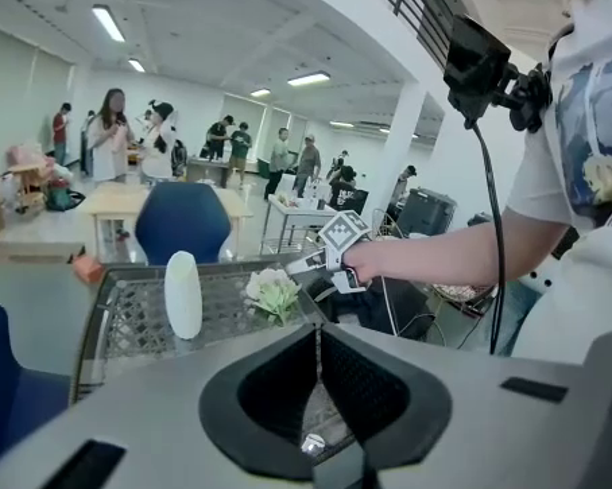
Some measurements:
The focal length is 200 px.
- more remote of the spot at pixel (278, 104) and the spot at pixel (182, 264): The spot at pixel (278, 104).
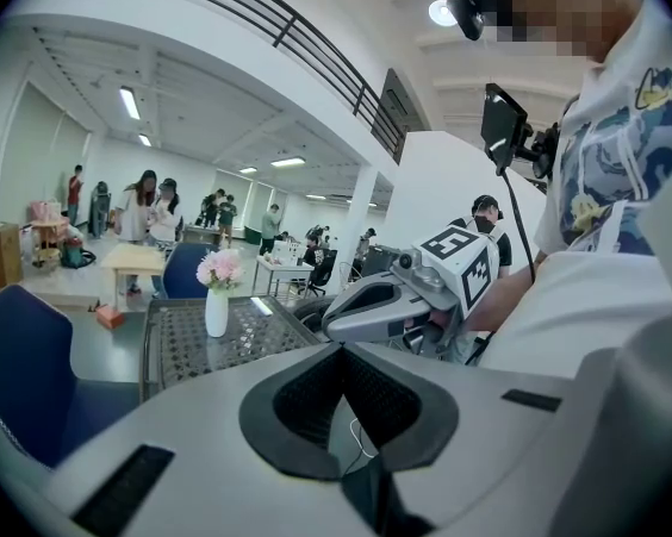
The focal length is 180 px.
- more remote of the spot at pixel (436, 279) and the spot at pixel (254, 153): The spot at pixel (254, 153).
